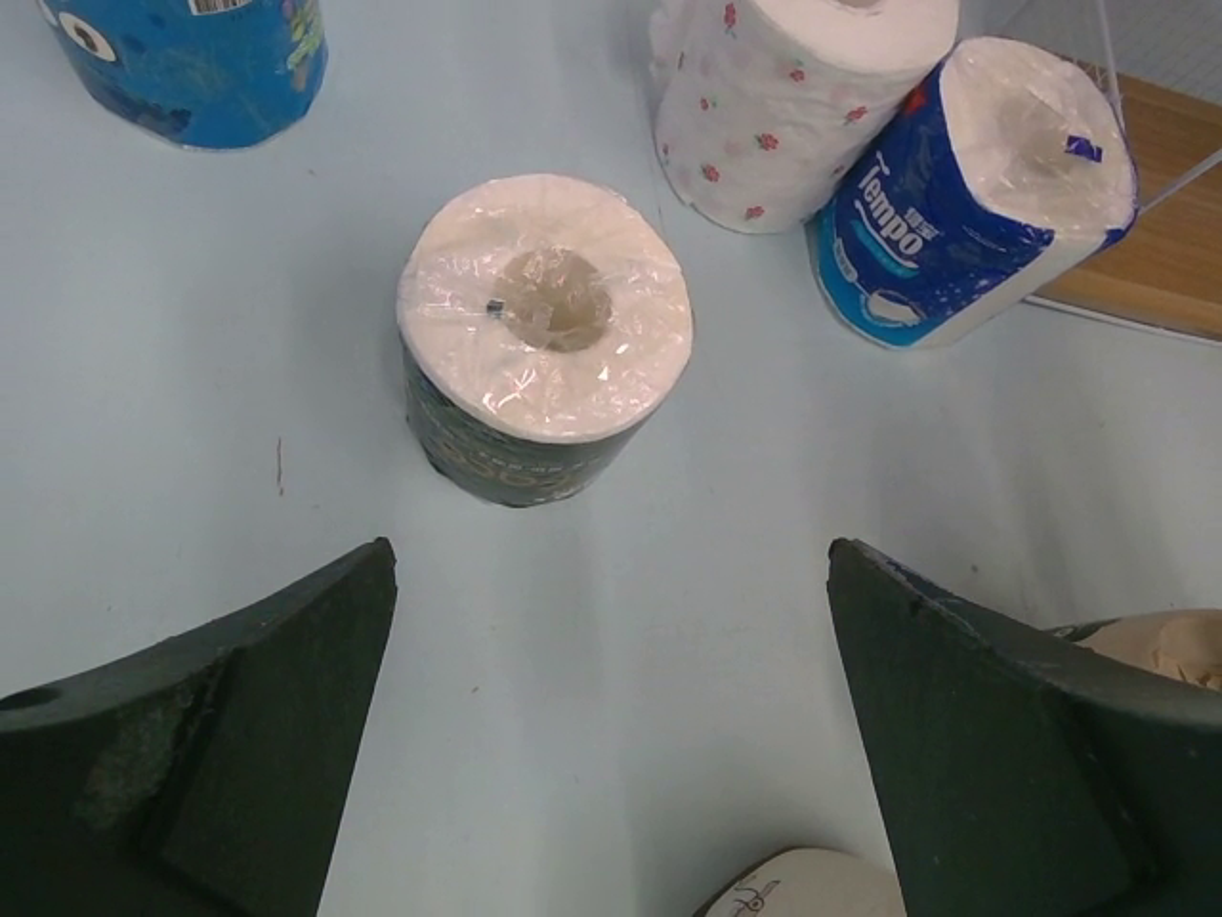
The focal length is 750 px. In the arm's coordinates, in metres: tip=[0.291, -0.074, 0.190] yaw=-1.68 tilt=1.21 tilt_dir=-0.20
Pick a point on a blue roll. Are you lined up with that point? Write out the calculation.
Blue roll: at (214, 75)
Where the gripper would land, going straight down: (514, 635)
Offset right in the image ~ -0.136 m
Offset up in the image ~ 0.215 m
Image right, in the arm's axes = (cos(yaw), sin(yaw)) = (cos(-1.68), sin(-1.68)) = (-0.109, -0.994)
Image up, in the arm's axes = (-sin(yaw), cos(yaw)) = (0.994, -0.109)
Move = offset right * image right + offset up * image up = -0.136 * (-0.109, -0.994) + 0.215 * (0.994, -0.109) = (0.229, 0.112) m
Goal = tip + move = (0.291, -0.074) + (0.229, 0.112) = (0.520, 0.038) m
Distance to move = sqrt(0.229**2 + 0.112**2) = 0.255 m
Lined up (within 0.02 m)? 0.255 >= 0.02, so no
